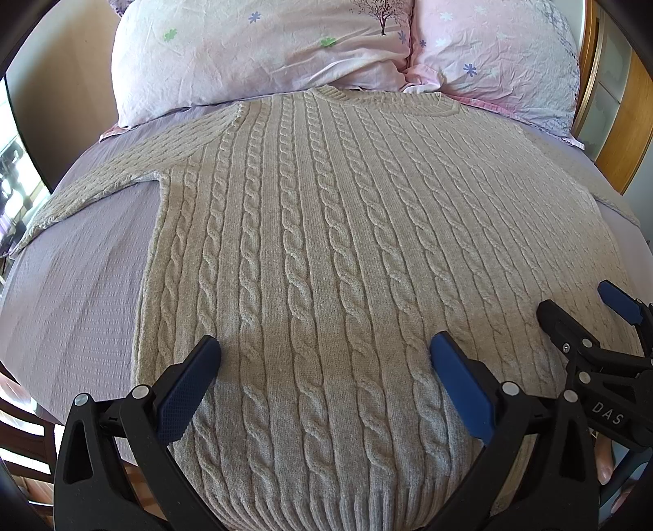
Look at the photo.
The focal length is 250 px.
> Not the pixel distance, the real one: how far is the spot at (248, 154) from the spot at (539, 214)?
approximately 10.7 in
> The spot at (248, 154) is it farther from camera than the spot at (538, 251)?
yep
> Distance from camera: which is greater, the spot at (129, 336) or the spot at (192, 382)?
the spot at (129, 336)
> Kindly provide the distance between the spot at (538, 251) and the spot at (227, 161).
approximately 10.5 in
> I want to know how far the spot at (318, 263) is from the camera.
approximately 5.4 in
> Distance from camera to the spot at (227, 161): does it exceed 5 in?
yep
